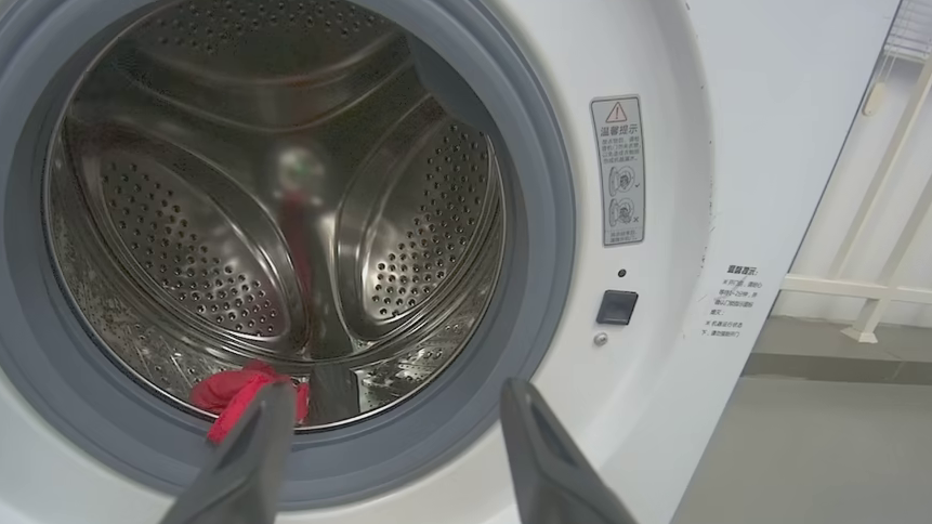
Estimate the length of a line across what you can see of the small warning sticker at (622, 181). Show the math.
Actual size ~ 8.0 cm
Endpoints: (614, 96), (628, 243)
Size in the image = sqrt((628 - 614)**2 + (243 - 96)**2) = 148 px
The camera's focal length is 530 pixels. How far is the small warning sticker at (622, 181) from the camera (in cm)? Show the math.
Depth = focal length * actual size / size in the image = 530 * 8.0 / 148 = 28.6 cm
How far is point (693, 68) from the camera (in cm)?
24.9
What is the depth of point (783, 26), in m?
0.244
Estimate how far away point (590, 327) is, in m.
0.323
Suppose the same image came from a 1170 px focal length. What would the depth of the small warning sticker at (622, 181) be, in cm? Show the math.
Depth = focal length * actual size / size in the image = 1170 * 8.0 / 148 = 63.2 cm
